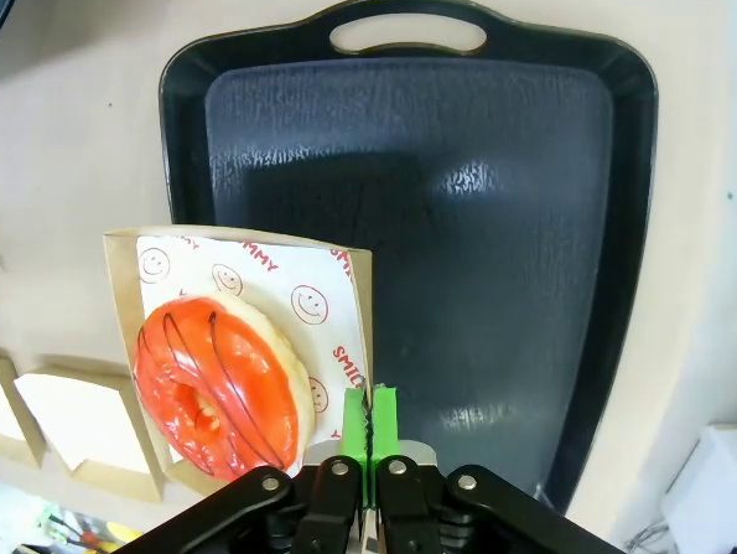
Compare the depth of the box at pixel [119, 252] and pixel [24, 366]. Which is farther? pixel [24, 366]
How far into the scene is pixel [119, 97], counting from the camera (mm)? 257 millimeters
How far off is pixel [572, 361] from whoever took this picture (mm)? 295 millimeters
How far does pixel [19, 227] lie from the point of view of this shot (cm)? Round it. 30 centimeters
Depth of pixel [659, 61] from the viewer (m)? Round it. 0.22 meters
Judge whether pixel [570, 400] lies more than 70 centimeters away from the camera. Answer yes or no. no
